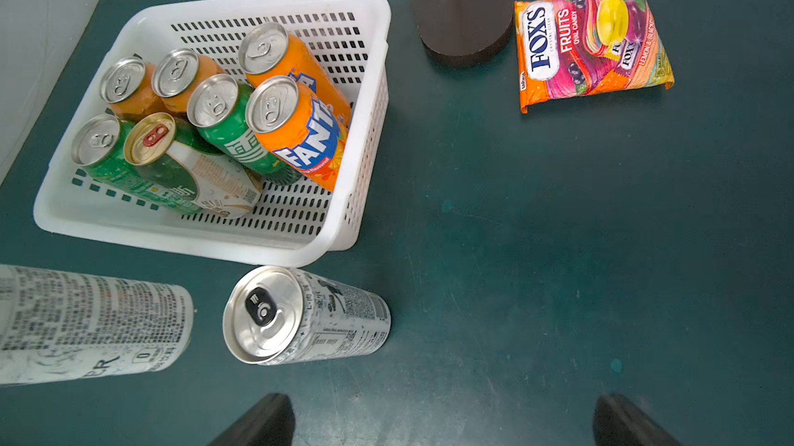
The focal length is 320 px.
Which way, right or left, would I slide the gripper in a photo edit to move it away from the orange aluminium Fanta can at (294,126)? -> Right.
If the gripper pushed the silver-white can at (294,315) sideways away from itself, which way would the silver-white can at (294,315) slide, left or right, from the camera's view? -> Left.
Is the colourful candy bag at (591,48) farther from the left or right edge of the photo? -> Left.
